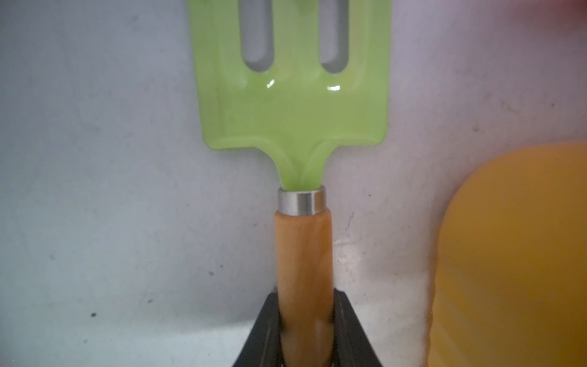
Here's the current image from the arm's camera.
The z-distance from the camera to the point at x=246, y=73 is 7.1 cm.
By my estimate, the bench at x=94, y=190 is 7.4 cm from the camera.
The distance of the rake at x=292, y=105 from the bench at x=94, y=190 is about 7.7 cm.
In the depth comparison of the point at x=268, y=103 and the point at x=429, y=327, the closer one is the point at x=268, y=103.
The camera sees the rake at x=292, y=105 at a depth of 7.4 cm.
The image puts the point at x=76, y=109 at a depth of 6.8 cm.
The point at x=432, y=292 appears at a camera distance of 10.8 cm.
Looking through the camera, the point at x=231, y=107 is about 7.2 cm away.
